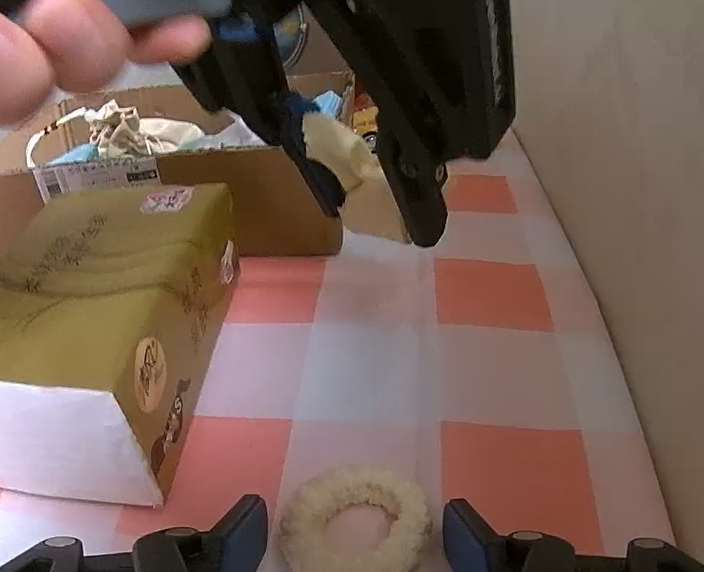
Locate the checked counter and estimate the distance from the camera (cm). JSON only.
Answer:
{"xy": [487, 348], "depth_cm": 23.1}

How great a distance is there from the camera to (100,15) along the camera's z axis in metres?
0.089

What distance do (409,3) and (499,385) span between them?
6.06 inches

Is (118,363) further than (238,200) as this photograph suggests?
No

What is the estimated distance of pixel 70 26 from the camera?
83 millimetres

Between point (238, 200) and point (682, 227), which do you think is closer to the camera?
point (682, 227)

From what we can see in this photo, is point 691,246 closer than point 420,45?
No

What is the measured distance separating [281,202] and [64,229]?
104 millimetres

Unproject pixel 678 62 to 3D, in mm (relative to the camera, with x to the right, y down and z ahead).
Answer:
(129, -96, 182)

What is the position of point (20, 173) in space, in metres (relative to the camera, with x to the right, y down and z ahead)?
(-0.181, -0.070, 0.263)

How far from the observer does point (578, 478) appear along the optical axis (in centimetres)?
17.5

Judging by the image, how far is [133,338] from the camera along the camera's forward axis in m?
0.155

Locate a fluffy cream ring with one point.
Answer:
(356, 528)

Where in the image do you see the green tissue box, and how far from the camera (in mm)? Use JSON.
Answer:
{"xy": [80, 348], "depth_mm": 150}

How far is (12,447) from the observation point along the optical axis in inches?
6.05

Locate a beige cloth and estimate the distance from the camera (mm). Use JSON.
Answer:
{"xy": [344, 161], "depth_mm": 194}

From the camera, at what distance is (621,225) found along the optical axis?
0.243 meters

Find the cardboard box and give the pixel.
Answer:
[295, 198]

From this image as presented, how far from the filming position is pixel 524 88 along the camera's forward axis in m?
0.441

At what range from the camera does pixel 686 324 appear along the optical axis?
0.176 meters

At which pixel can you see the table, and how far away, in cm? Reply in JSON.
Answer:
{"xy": [494, 467], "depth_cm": 18.0}

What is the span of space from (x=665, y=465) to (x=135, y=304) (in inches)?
7.70
